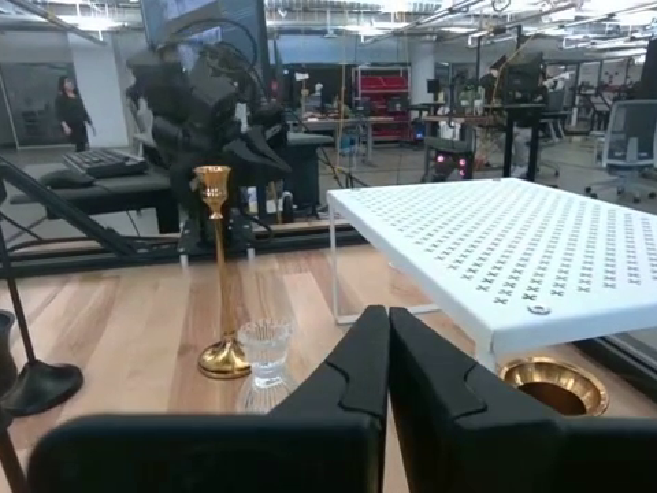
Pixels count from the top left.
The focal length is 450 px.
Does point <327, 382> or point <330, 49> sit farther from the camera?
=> Point <330, 49>.
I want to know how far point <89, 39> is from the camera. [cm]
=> 377 centimetres.
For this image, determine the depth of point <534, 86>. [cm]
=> 379 centimetres.
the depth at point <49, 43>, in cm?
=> 373 centimetres.
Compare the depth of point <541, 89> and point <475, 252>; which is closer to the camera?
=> Point <475, 252>.
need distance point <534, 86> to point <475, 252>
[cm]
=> 415 centimetres.
